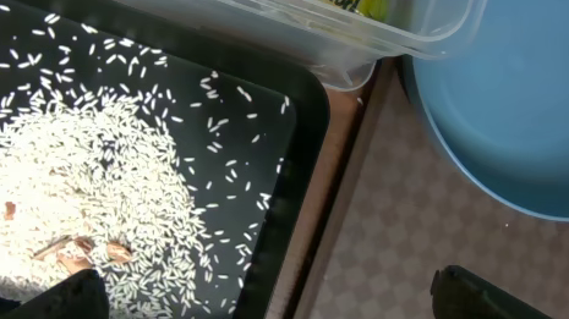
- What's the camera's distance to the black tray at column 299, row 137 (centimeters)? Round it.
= 25
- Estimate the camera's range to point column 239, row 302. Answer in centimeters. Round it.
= 25
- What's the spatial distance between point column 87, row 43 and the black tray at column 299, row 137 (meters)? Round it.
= 0.14
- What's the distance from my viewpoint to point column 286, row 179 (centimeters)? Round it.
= 25
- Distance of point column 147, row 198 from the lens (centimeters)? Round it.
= 24
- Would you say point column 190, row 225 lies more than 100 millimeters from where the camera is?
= Yes.
